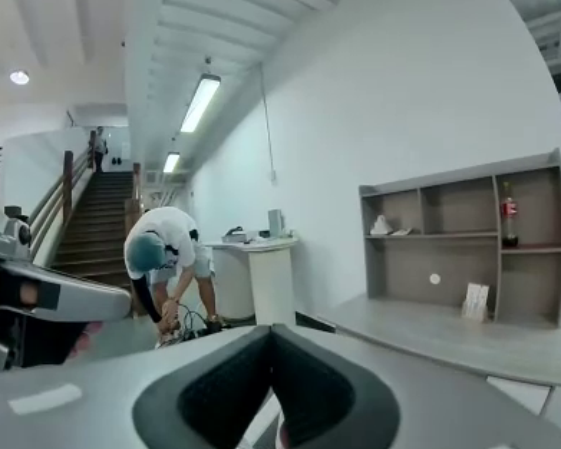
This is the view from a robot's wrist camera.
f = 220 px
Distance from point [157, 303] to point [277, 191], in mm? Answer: About 1393 millimeters
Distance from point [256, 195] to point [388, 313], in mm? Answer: About 1746 millimeters
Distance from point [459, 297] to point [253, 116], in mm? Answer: About 2338 millimeters
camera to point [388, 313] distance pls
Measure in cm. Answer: About 90 centimeters
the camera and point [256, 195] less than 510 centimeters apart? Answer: Yes
